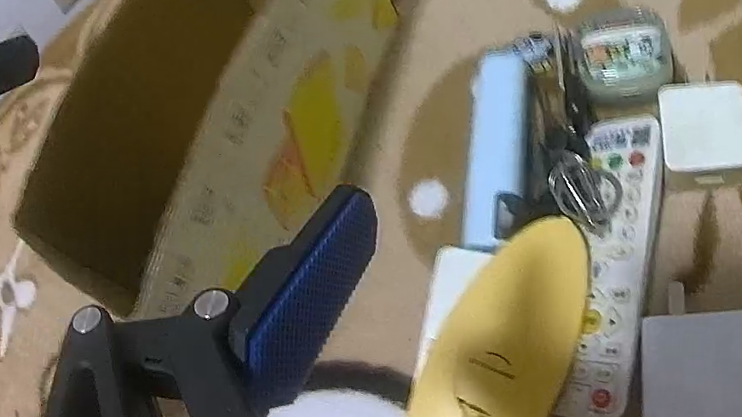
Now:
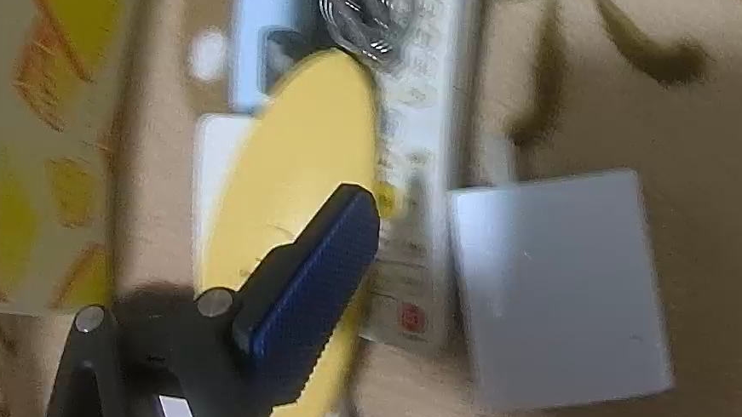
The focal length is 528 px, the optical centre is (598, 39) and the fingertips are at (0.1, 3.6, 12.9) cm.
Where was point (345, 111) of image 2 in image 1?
[567, 259]
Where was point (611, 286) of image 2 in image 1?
out of view
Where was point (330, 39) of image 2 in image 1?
[557, 207]
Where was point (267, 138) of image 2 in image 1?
[501, 270]
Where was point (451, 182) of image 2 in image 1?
[640, 311]
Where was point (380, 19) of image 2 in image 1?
[595, 198]
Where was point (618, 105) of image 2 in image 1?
out of view
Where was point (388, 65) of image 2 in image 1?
[599, 230]
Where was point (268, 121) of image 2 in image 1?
[502, 258]
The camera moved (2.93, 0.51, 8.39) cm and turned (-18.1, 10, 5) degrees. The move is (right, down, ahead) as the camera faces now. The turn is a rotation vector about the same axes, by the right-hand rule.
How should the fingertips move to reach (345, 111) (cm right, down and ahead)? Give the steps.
Same point in image 1: (567, 259)
Lens distortion: too large to triangulate
Estimated depth ≈ 14.5 cm
Right of the camera ≈ -7.6 cm
Down from the camera ≈ 2.2 cm
Offset = (right, down, depth) - fingertips = (-7.6, 2.2, 14.5) - (0.1, 3.6, 12.9) = (-7.7, -1.4, 1.6) cm
Between the fingers? no
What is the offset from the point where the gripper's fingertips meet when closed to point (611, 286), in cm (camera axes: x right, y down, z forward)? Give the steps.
Same point in image 1: out of view, so can't triangulate
Estimated depth ≈ 12.5 cm
Right of the camera ≈ 0.3 cm
Down from the camera ≈ 6.4 cm
Offset = (right, down, depth) - fingertips = (0.3, 6.4, 12.5) - (0.1, 3.6, 12.9) = (0.2, 2.8, -0.4) cm
Between the fingers? no
